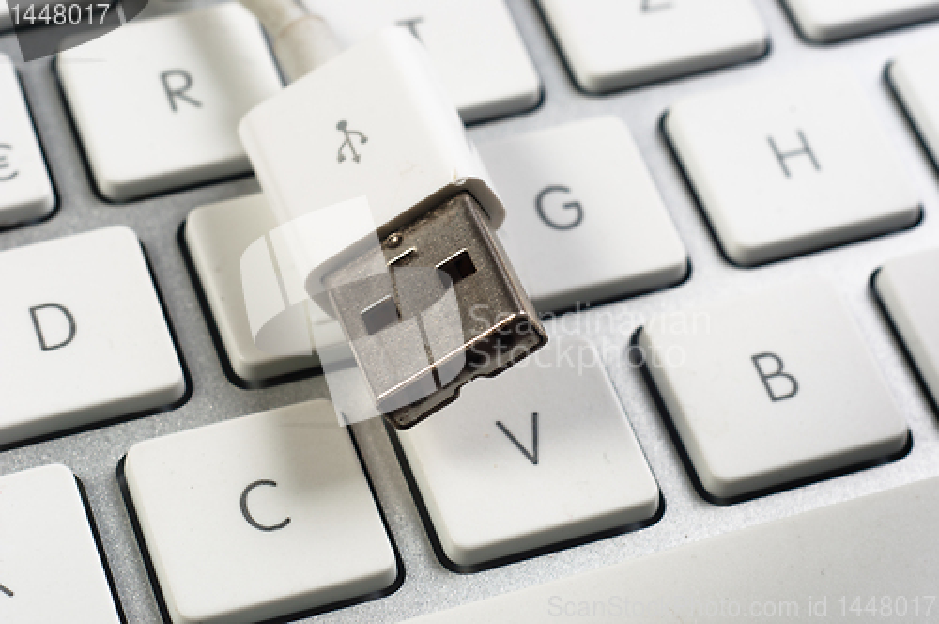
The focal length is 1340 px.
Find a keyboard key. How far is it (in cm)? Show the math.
Pixel: (772, 390)
Opposite edges: (641, 352), (906, 425)
Size in pixels = √((906 − 641)² + (425 − 352)²) = 275 px
Physical size ≈ 2.0 cm
Depth = focal length × physical size / size in pixels = 1340 × 2.0 / 275 = 9.7 cm
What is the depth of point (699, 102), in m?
0.108
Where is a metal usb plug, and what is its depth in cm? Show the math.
Pixel: (432, 311)
Opposite edges: (378, 408), (487, 218)
Size in pixels = √((487 − 378)² + (408 − 218)²) = 219 px
Physical size ≈ 1.4 cm
Depth = focal length × physical size / size in pixels = 1340 × 1.4 / 219 = 8.6 cm
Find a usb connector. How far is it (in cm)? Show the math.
Pixel: (391, 228)
Opposite edges: (335, 59), (451, 401)
Size in pixels = √((451 − 335)² + (401 − 59)²) = 361 px
Physical size ≈ 2.4 cm
Depth = focal length × physical size / size in pixels = 1340 × 2.4 / 361 = 8.9 cm
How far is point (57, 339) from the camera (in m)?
0.096
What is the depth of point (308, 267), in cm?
9.0
